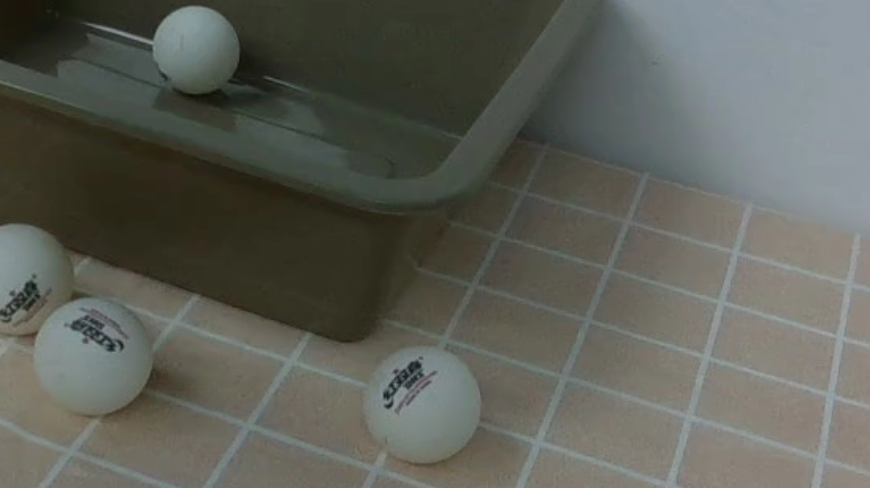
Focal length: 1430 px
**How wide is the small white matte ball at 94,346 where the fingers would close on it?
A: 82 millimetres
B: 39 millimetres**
B

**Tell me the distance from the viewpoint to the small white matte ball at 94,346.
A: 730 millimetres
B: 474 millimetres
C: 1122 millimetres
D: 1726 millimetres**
B

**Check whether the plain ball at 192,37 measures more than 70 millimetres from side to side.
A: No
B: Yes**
A

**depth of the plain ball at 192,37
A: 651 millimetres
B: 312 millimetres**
A

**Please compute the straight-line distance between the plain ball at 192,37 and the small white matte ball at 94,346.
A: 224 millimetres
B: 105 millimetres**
A

